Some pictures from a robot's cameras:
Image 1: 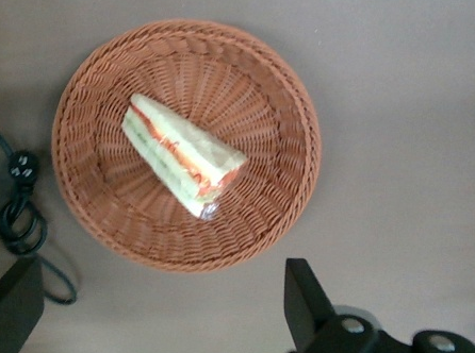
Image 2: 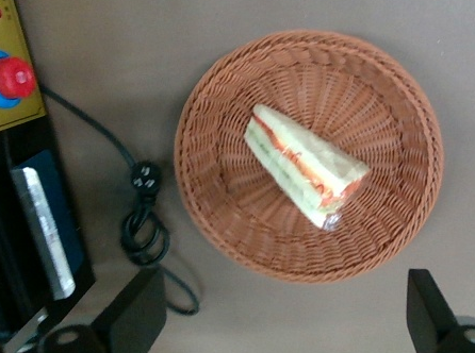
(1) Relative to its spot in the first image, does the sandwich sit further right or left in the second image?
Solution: right
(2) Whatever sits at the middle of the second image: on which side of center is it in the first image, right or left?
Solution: left
